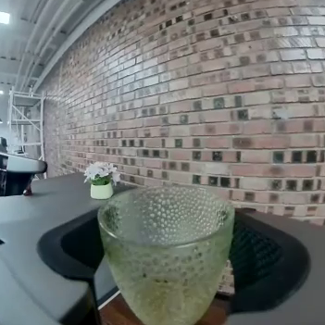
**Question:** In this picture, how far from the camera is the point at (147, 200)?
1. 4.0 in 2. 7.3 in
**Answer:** 1. 4.0 in

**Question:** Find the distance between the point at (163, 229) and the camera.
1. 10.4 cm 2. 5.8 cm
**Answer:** 1. 10.4 cm

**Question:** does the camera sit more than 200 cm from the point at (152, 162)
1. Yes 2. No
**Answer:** 2. No

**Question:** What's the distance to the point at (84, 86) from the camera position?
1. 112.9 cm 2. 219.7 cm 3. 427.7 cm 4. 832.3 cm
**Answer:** 1. 112.9 cm

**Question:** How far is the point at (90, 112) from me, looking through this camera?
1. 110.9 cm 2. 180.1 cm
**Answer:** 1. 110.9 cm

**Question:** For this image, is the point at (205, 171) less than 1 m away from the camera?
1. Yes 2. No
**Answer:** 1. Yes

